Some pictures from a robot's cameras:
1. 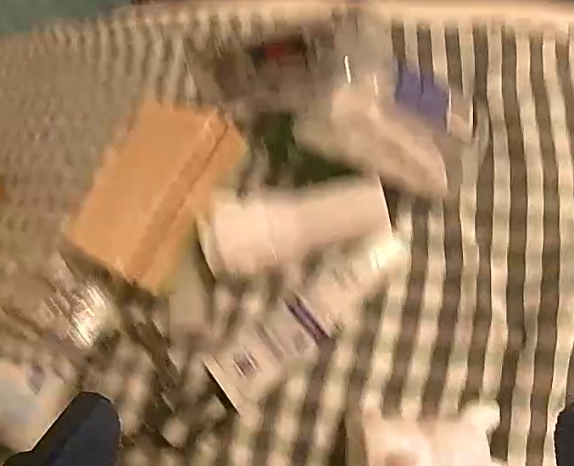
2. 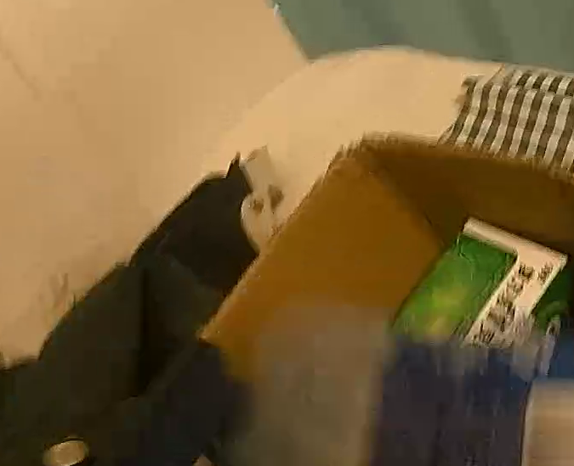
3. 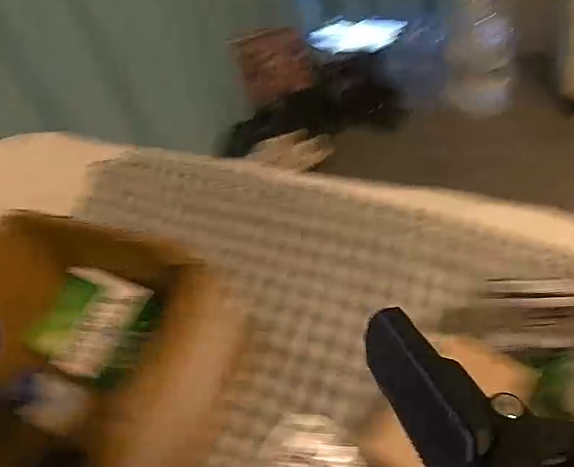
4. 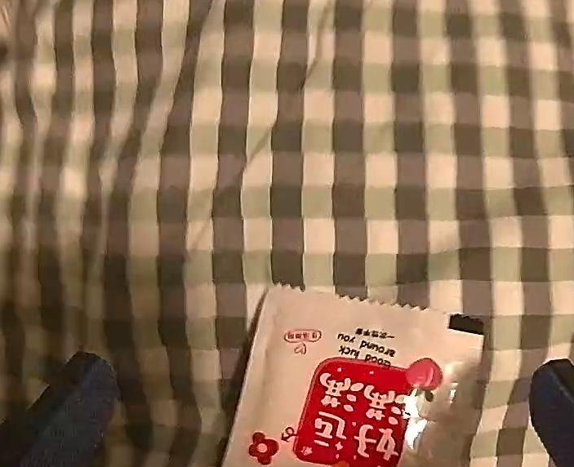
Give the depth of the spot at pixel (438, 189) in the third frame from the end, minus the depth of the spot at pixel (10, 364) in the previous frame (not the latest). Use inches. -3.2 in
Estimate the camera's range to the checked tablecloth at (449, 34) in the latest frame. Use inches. approx. 6.1 in
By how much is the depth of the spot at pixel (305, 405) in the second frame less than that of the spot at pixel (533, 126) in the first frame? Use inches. 7.4 in
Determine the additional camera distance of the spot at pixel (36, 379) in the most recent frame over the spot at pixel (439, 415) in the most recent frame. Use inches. approx. 1.2 in
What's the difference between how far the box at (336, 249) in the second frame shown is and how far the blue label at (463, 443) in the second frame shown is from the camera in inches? approx. 8.7 in
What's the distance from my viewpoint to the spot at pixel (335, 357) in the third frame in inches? approx. 14.4 in
